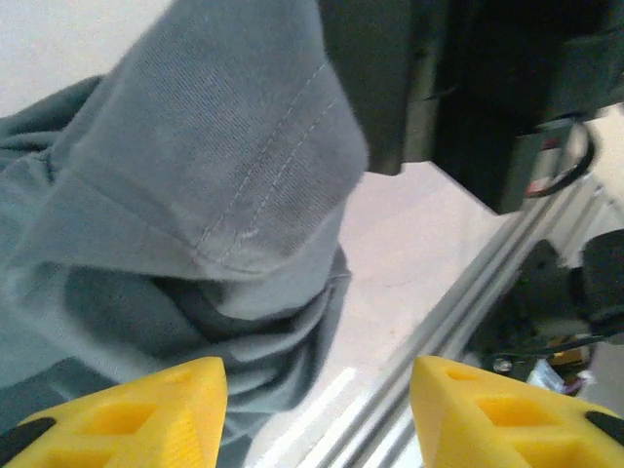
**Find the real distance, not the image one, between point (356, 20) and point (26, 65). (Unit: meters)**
0.281 m.

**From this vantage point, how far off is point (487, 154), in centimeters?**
10.2 cm.

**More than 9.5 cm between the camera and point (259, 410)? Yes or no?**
Yes.

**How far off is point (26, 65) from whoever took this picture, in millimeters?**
264 mm.

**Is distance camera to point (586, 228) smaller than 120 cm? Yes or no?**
Yes.

